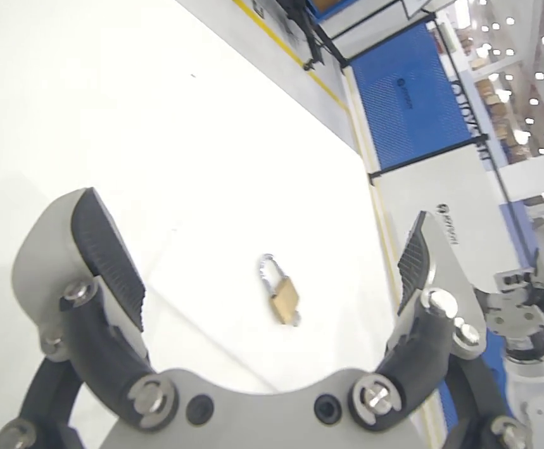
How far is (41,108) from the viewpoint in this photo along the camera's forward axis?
189 millimetres

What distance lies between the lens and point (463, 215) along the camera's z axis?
275.7 centimetres

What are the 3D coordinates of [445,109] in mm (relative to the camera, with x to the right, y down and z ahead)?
(1724, -1131, 2881)

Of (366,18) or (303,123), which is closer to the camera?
(303,123)

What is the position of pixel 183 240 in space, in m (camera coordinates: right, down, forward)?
(-0.077, 0.014, 0.266)

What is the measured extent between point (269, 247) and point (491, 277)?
2.974m

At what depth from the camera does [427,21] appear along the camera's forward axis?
2995 millimetres

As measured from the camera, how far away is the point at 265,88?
1.438 feet

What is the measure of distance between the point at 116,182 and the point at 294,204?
258mm

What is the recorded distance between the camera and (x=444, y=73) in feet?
9.531

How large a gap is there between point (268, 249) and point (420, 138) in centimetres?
317.9

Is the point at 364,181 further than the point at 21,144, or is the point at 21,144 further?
the point at 364,181

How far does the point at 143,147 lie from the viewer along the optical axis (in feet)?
0.816

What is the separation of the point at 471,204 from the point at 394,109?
4.127ft

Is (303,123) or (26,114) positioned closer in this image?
(26,114)

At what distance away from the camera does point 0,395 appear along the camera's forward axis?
0.153m

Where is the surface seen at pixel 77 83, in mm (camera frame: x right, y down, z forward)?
(-144, -104, 210)

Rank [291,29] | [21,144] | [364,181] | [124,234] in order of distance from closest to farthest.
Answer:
1. [21,144]
2. [124,234]
3. [364,181]
4. [291,29]

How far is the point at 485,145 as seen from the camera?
8.802ft

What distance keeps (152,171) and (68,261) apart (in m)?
0.191

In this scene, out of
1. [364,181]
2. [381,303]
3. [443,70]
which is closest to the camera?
[381,303]

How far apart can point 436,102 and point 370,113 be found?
68.2 centimetres

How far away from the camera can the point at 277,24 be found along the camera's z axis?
239.6cm
